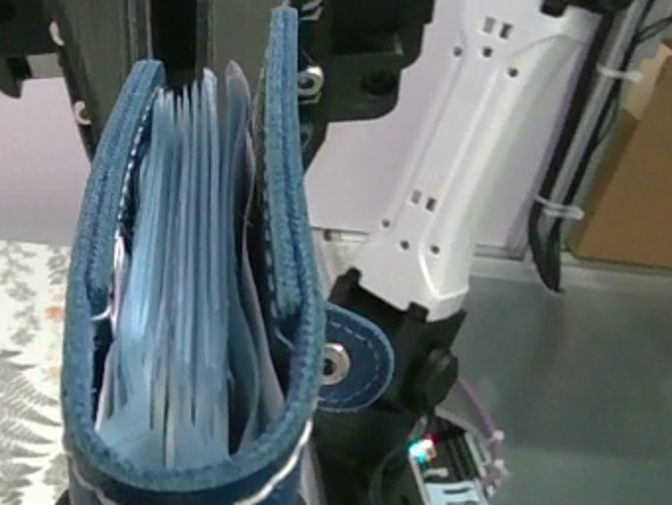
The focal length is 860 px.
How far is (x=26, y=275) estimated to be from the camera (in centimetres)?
72.1

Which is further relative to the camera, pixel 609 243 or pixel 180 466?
pixel 609 243

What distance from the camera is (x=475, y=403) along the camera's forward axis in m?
0.71

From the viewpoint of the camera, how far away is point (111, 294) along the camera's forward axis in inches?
2.56

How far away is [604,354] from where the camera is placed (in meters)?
0.83

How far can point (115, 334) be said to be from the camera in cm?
6.3

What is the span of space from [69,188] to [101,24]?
726 mm

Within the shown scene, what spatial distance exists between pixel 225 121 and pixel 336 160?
786 millimetres

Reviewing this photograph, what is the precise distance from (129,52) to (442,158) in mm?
400

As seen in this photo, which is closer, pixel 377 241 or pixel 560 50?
pixel 560 50

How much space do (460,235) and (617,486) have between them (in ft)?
0.90

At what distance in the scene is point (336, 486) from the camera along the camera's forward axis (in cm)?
59.0

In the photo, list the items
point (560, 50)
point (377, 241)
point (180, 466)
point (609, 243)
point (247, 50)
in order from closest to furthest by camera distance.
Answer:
point (180, 466), point (247, 50), point (560, 50), point (377, 241), point (609, 243)

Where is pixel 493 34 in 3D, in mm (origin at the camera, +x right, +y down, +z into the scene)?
(84, -120, 492)

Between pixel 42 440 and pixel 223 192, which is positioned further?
pixel 42 440

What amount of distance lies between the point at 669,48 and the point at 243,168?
2.788ft

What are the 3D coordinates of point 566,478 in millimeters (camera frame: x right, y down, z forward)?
(164, 166, 677)

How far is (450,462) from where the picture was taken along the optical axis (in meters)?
0.66

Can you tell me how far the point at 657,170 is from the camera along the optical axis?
91.5 cm

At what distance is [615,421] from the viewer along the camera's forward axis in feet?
2.46

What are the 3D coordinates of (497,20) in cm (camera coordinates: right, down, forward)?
(8.5, -12.7, 48.9)

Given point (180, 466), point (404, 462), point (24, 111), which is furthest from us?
point (24, 111)

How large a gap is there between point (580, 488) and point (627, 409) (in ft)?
0.40
